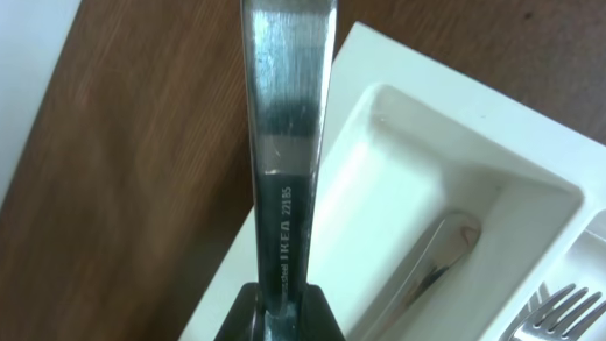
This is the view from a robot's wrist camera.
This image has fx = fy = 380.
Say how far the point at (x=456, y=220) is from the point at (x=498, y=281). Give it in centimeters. Best guess: 4.0 cm.
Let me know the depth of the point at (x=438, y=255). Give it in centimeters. 21.2 cm, roughly.
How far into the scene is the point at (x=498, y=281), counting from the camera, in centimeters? Depth: 17.8 cm.
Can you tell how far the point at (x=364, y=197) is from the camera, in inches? It's 8.5 in away.
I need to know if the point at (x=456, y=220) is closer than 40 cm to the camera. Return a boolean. True
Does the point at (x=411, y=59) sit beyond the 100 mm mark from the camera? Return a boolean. True
